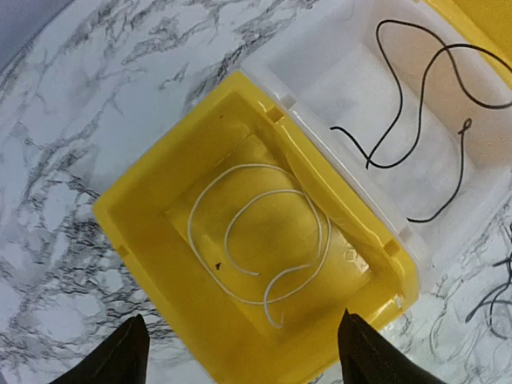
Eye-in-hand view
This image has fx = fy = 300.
How far should the hand move laterally to line up with the yellow bin seen at column 152, row 253? Round it.
Left 5 centimetres
Would the gripper still be short of the yellow bin seen at column 152, row 253 after advancing 10 centimetres in the direction it points? (Y/N)
N
